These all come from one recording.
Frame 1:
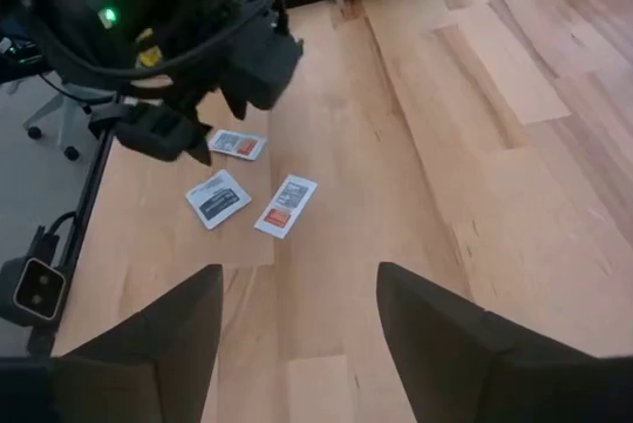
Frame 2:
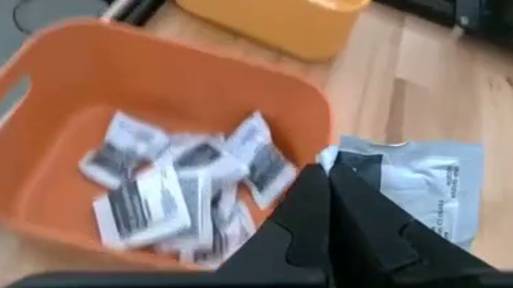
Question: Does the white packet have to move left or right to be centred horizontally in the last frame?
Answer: right

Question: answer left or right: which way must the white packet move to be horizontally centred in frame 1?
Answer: right

